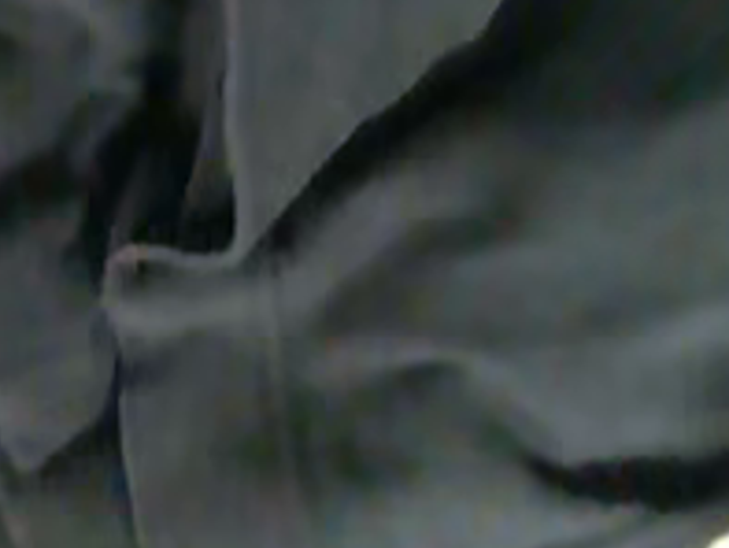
Query: At what distance from the camera does the spot at pixel (49, 438) appear?
Result: About 7.1 inches.
Query: Can you measure the spot at pixel (135, 120) to the spot at pixel (216, 272)?
Result: About 1.0 inches.
Query: The spot at pixel (334, 238) to the spot at pixel (268, 357), how far?
Result: About 0.8 inches.
Query: What's the z-distance of the spot at pixel (397, 398) from the camera?
Result: About 7.2 inches.
